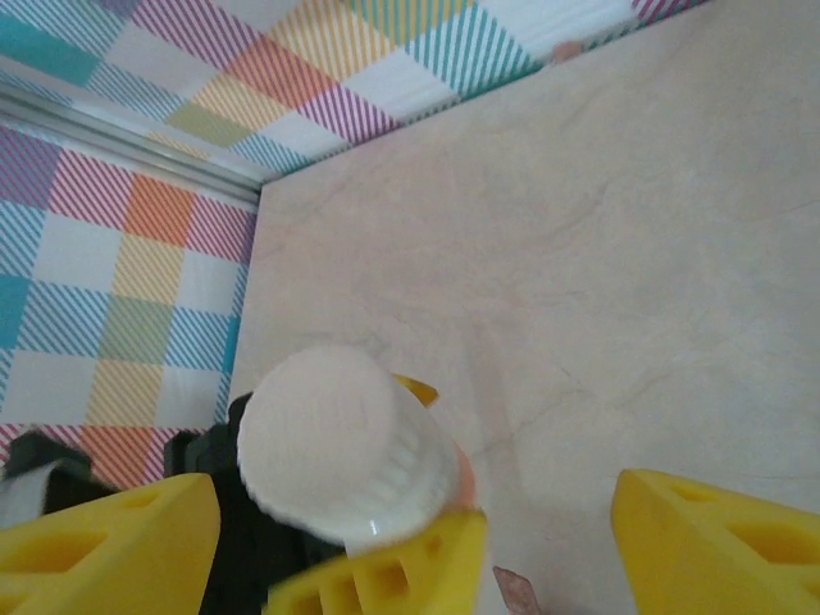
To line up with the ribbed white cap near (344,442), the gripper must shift left.
